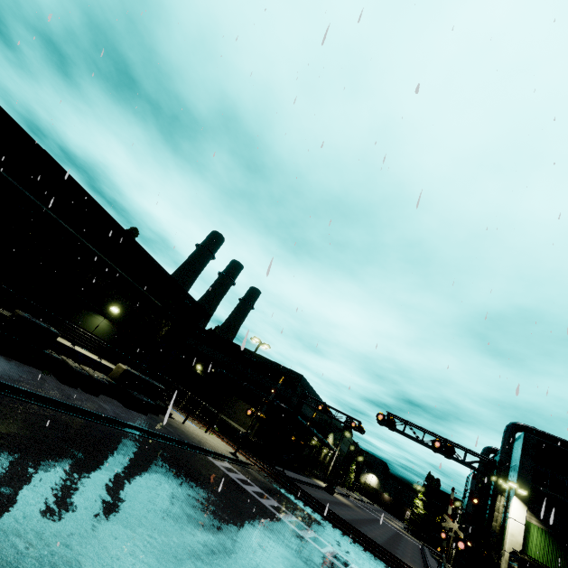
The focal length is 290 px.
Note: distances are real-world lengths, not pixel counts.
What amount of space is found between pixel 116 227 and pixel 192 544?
2419 centimetres

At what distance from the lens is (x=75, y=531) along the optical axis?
238 inches

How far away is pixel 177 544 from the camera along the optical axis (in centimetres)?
780

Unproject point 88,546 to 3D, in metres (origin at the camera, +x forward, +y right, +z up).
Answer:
(5.86, -3.95, -5.34)

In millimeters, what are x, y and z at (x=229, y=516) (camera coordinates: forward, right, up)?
(11936, -2238, -9638)

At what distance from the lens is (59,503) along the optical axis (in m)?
6.55

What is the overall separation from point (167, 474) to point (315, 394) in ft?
114

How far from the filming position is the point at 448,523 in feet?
86.6

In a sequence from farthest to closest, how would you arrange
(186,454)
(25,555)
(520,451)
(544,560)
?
(520,451) > (544,560) > (186,454) > (25,555)

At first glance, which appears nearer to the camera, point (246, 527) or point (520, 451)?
point (246, 527)

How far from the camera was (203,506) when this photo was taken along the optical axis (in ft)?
37.0

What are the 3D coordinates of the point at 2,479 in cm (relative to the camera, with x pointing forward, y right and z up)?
(621, -604, -420)

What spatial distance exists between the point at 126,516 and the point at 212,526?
12.5 ft

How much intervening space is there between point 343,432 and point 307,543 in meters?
53.0

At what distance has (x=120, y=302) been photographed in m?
19.6

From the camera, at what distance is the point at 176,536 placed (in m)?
8.10

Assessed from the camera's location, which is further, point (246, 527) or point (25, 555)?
point (246, 527)

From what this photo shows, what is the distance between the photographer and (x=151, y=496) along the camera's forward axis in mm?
9491

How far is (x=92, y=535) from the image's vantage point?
623cm

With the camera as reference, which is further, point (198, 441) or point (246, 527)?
point (198, 441)

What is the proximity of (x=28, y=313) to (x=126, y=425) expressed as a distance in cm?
742

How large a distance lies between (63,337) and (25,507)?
1398 centimetres

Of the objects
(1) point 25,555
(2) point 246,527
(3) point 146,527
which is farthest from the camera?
(2) point 246,527
